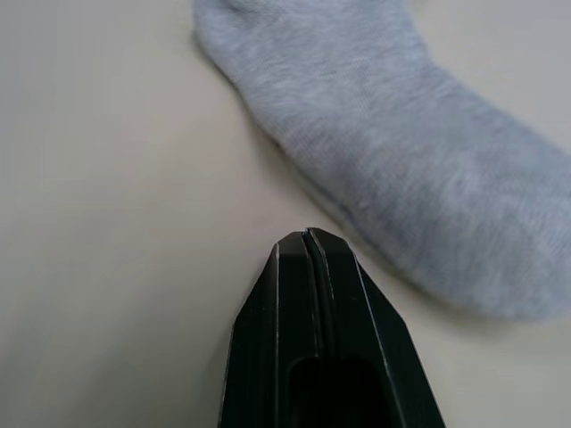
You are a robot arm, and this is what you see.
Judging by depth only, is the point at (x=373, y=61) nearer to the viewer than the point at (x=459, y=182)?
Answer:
Nope.
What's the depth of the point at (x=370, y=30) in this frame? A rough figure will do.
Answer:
13cm.
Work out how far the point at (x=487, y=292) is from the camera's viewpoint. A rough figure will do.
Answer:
7cm.
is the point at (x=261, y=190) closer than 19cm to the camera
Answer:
Yep.
